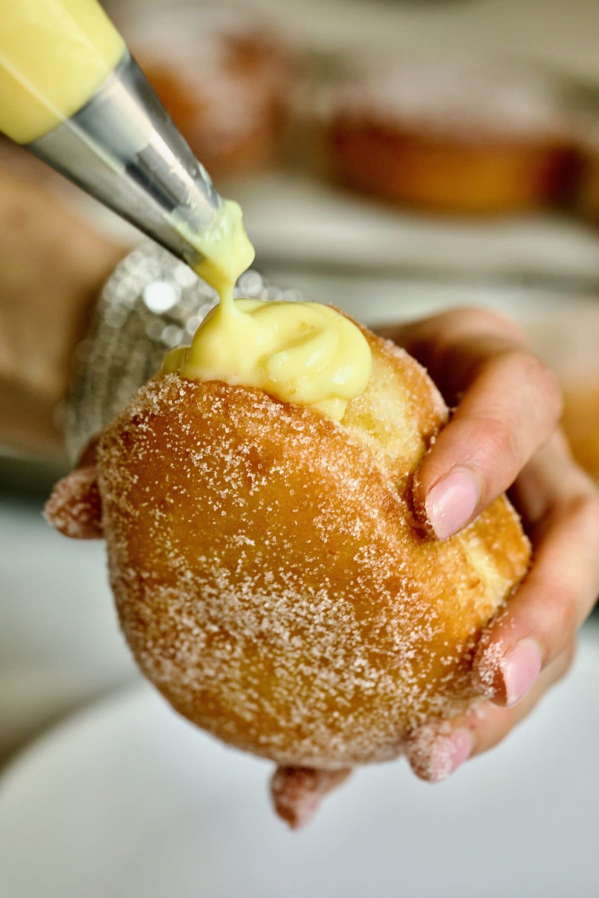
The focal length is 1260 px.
Input: Along the viewing direction, how far away is the sugar-coated donut near <294, 569>, in cm? Return JSON.
Output: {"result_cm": 22.2}
Input: Work out how far the spot at pixel <227, 518> is from the camera's viewpoint. Report lengths in cm. Return JSON.
Output: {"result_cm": 21.9}
Input: What distance is the spot at pixel <447, 467> from the camera at, in cm? Return JSON.
Output: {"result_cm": 22.7}
